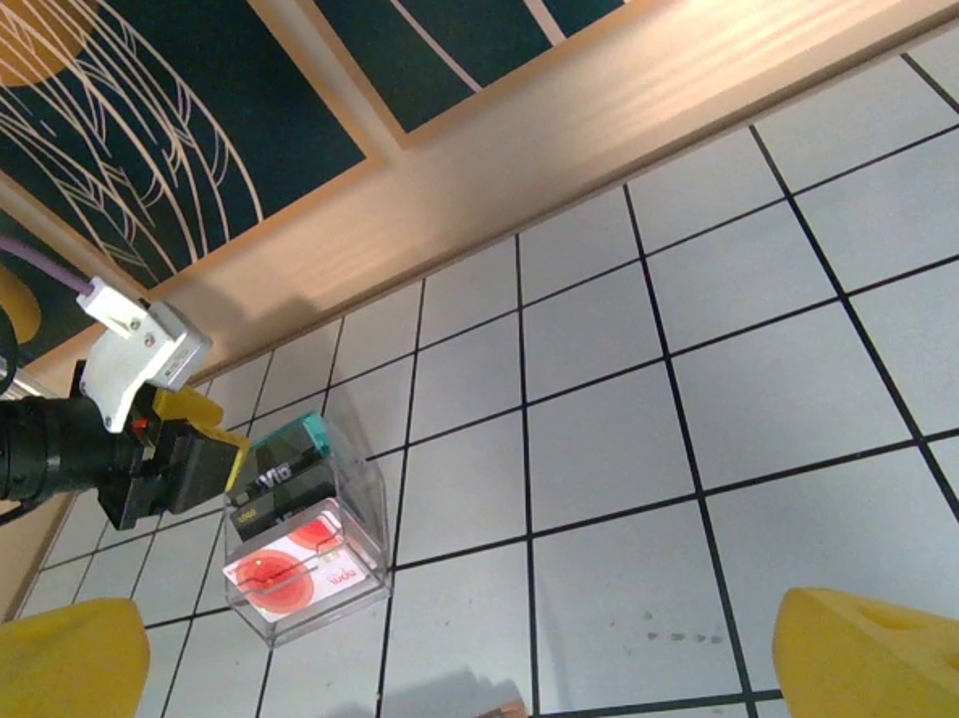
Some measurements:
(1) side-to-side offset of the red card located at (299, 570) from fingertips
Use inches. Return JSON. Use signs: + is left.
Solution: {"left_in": 3.8}
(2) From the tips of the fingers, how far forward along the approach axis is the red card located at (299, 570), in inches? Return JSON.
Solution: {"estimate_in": 10.0}
